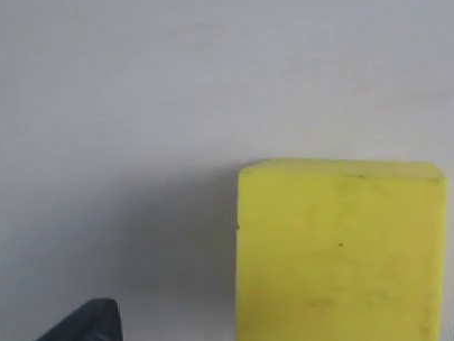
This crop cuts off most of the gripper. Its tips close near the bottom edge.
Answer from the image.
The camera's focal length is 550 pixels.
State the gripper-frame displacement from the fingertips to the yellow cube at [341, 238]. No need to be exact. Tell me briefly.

16 mm right, 3 mm up and 42 mm forward.

